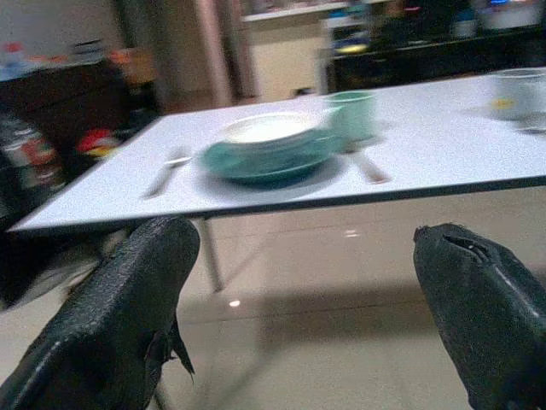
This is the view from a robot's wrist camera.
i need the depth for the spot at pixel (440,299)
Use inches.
3.3 inches.

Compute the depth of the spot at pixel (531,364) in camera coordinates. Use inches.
2.4 inches.

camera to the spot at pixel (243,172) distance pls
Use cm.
49.4 centimeters.

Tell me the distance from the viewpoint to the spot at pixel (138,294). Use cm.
6.8 centimeters.

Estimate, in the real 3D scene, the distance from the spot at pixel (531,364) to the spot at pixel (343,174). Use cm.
45.9 centimeters.

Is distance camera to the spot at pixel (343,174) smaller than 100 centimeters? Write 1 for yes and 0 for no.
1

